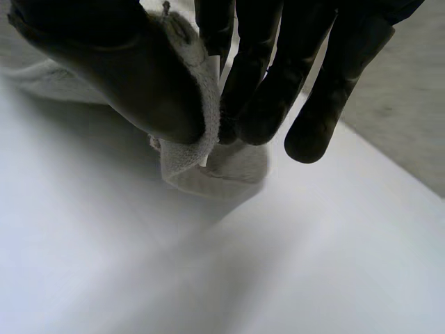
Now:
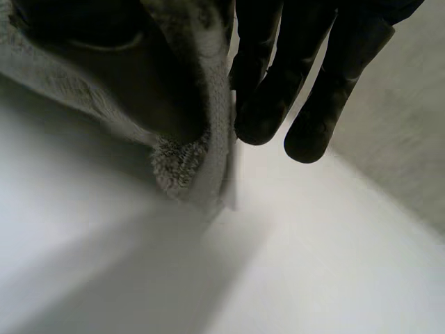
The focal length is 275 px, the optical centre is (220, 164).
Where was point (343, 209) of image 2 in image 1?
[410, 244]
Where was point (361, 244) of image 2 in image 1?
[430, 290]
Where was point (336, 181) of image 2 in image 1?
[404, 210]
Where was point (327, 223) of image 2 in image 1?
[388, 262]
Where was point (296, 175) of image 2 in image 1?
[354, 204]
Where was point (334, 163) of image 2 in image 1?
[403, 187]
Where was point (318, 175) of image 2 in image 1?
[381, 203]
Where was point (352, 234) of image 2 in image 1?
[418, 277]
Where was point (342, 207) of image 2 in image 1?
[408, 243]
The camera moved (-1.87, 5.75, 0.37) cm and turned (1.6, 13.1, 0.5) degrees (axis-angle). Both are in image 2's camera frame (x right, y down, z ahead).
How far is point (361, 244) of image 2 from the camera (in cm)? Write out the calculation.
Same point in image 1: (430, 290)
Lens distortion: small
With the camera's turn undone = (430, 290) rotated by (-1.6, -13.1, -0.5) degrees = (347, 281)
Shift in y = 281 - 244 = 37 px
Pixels from centre = 281 - 164 = 117 px
Depth = (focal length * move down - pixels from centre * move ahead) / shift = (275 * 5.75 - 117 * 0.37) / 37 = (1581.25 - 43.29) / 37 = 1537.96 / 37 = 41.6 cm
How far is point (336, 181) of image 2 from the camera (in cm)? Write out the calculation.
Same point in image 1: (404, 210)
Lens distortion: small
With the camera's turn undone = (404, 210) rotated by (-1.6, -13.1, -0.5) degrees = (325, 211)
Shift in y = 211 - 181 = 30 px
Pixels from centre = 211 - 164 = 47 px
Depth = (focal length * move down - pixels from centre * move ahead) / shift = (275 * 5.75 - 47 * 0.37) / 30 = (1581.25 - 17.39) / 30 = 1563.86 / 30 = 52.1 cm
